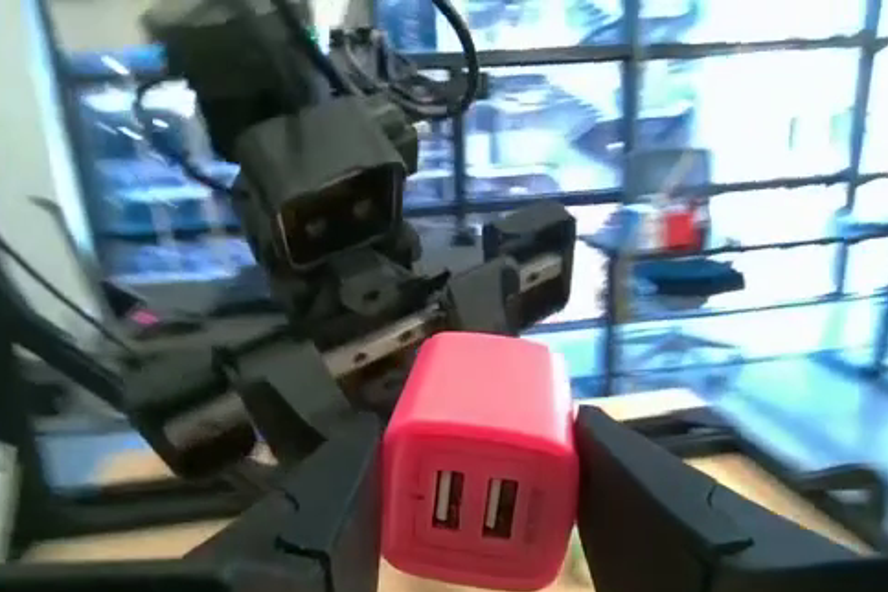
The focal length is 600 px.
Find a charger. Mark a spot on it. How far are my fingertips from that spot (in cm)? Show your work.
Where the fingertips would meet: pixel (487, 432), depth ≈ 10.9 cm
Charger: pixel (477, 447), depth ≈ 8.7 cm
Forward = object depth − fingertip depth = 8.7 − 10.9 = -2.2 cm
Right of the fingertips ≈ -0.4 cm
Down from the fingertips ≈ -0.2 cm
Distance = √(forward² + right² + down²) = √((-2.2)² + (-0.4)² + (-0.2)²) = 2.2 cm
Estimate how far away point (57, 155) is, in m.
2.98
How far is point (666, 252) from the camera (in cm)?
229.2
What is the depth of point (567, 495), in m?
0.09
